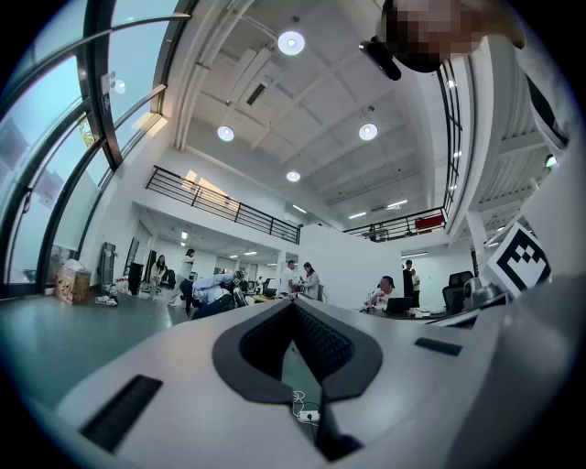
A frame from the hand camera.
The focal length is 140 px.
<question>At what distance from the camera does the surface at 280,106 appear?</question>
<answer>369 centimeters.</answer>
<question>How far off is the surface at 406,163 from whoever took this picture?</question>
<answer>492 centimeters.</answer>
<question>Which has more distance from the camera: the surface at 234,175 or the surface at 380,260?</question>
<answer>The surface at 234,175.</answer>
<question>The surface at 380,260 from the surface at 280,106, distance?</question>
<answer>584 centimeters.</answer>
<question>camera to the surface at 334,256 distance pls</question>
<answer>469 centimeters.</answer>
